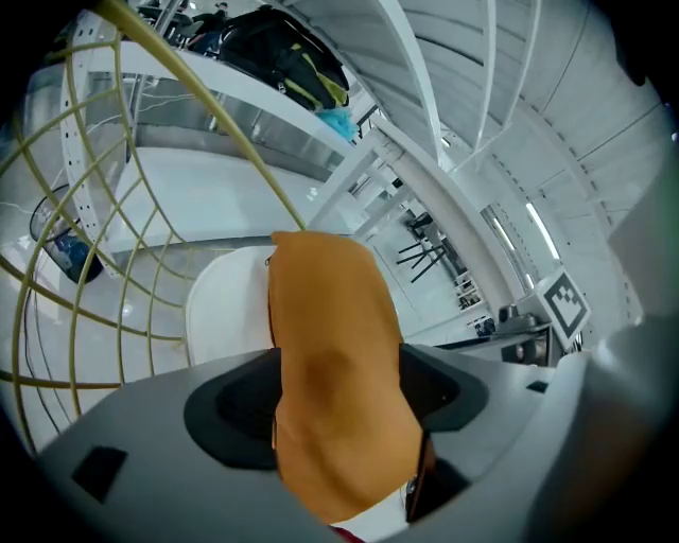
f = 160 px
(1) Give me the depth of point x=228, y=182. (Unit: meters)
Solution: From the viewpoint of this photo, point x=228, y=182 is 0.64 meters away.
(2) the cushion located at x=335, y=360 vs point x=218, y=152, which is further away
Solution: Checking the cushion located at x=335, y=360 against point x=218, y=152, the farther from the camera turns out to be point x=218, y=152.
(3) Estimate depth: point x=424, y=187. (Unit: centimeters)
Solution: The range from the camera to point x=424, y=187 is 31 centimeters.
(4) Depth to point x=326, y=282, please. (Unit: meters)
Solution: The depth of point x=326, y=282 is 0.17 meters.
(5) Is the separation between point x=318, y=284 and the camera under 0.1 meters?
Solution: no
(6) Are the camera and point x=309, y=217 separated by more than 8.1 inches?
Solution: yes
